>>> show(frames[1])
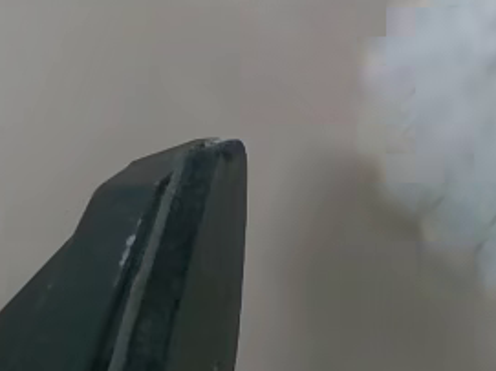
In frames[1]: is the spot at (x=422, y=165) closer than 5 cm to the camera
No.
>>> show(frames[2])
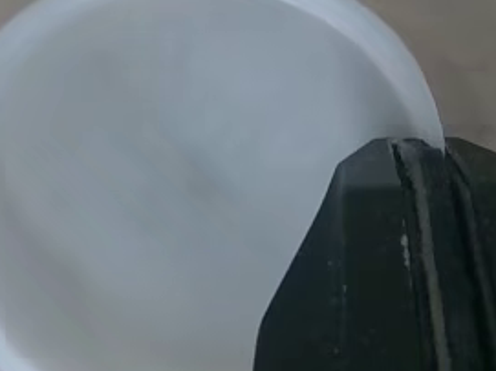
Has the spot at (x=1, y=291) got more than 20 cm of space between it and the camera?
No.
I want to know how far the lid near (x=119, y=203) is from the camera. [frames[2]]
I'd estimate 10.4 cm.
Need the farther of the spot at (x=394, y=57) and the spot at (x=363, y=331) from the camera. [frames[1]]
My answer is the spot at (x=394, y=57).
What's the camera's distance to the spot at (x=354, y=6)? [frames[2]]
I'd estimate 9.1 cm.
